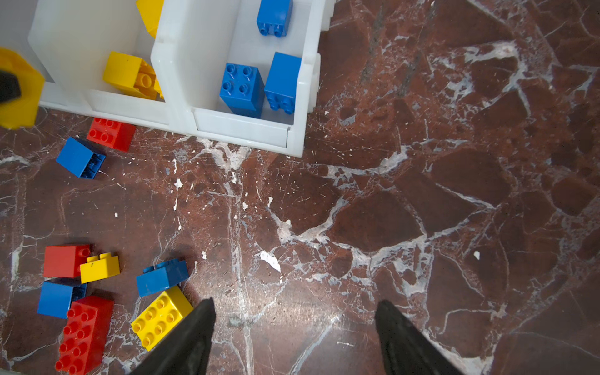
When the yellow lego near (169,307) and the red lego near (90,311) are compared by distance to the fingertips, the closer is the yellow lego.
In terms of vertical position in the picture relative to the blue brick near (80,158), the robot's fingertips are further down.
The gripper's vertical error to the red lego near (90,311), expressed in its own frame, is 12 cm down.
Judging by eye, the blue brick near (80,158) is 24 cm from the camera.
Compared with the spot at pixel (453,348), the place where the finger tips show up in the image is higher.
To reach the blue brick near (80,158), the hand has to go left.
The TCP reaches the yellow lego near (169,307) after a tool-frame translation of 12 cm to the left, 11 cm down and 8 cm forward.
